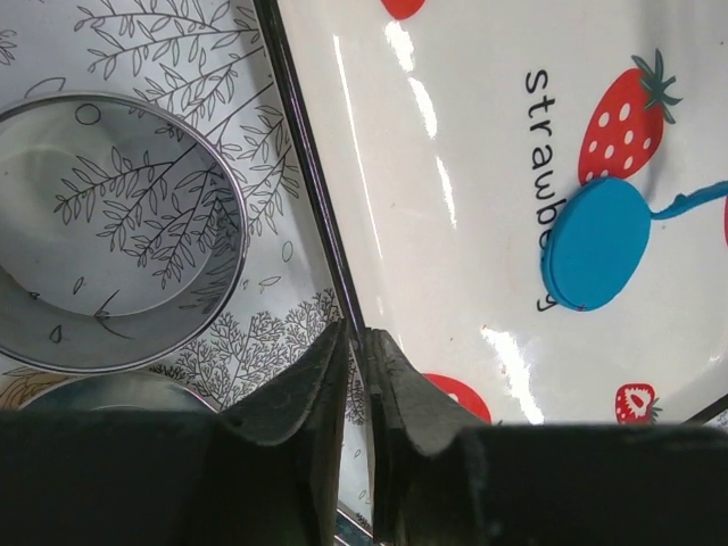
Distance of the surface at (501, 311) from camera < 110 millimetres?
no
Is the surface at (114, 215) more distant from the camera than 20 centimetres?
no
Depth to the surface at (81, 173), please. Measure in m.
I'd say 0.140 metres.
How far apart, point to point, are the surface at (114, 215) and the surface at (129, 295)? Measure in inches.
approx 1.0 inches
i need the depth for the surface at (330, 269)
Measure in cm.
18.0 centimetres.
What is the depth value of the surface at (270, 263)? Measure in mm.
Maybe 172 millimetres.
